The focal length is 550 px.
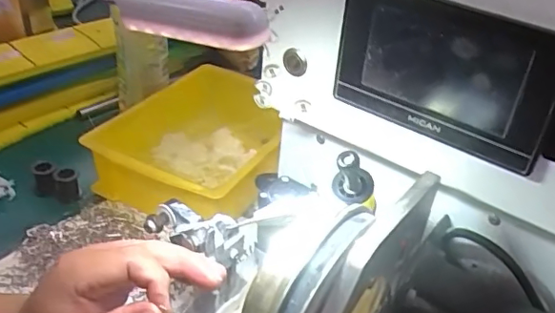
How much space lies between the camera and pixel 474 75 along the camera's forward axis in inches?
12.49

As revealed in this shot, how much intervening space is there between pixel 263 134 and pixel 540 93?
0.418m

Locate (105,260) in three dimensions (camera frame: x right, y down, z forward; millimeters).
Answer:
(-107, 64, 342)

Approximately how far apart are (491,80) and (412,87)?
0.049 m

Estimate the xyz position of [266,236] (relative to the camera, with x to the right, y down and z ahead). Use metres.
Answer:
(-0.011, 0.077, 0.532)

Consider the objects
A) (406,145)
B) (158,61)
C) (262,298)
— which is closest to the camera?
(262,298)

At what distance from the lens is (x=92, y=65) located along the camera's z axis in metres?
0.720

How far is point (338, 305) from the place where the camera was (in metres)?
0.283

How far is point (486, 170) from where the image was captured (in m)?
0.339

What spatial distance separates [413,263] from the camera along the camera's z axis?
38.2cm

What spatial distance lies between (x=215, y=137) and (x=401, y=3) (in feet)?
1.281

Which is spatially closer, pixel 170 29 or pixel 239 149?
pixel 170 29

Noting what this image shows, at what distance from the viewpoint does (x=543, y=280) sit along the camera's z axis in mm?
395

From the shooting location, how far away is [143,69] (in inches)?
26.56

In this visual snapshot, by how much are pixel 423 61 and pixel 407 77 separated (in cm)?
1.6

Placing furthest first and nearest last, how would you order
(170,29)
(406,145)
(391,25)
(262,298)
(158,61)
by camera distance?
(158,61)
(406,145)
(391,25)
(262,298)
(170,29)

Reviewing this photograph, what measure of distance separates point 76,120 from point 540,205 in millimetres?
581

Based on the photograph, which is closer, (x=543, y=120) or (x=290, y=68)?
(x=543, y=120)

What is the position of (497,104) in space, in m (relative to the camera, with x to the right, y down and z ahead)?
(0.127, -0.030, 0.318)

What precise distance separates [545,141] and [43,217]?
19.19 inches

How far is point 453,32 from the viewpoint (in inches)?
12.25

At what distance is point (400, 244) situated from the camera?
0.329 m

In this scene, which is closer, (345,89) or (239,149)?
(345,89)
